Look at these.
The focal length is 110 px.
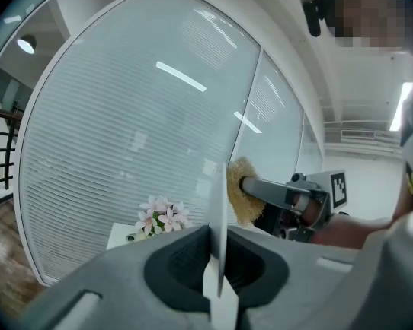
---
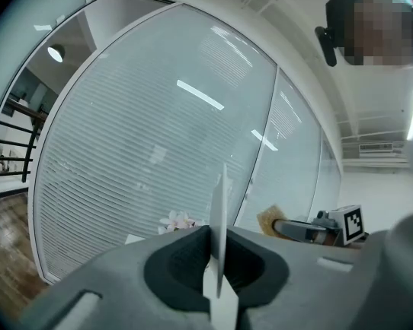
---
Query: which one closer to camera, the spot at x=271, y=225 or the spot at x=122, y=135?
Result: the spot at x=271, y=225
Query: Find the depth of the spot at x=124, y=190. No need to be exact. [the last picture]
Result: 42 cm
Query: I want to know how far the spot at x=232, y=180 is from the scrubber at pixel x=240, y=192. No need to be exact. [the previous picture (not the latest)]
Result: 2 cm
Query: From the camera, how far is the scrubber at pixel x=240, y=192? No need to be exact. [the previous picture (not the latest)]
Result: 16 cm
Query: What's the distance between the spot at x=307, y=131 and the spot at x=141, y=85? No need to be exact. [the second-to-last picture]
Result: 208 cm
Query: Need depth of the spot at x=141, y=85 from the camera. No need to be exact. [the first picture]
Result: 42 cm
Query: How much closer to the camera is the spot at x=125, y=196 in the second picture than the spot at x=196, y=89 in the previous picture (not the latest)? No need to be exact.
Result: 12 cm
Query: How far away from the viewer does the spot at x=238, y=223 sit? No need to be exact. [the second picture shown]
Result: 60 cm
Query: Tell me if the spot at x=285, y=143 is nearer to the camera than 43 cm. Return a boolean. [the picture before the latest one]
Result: false
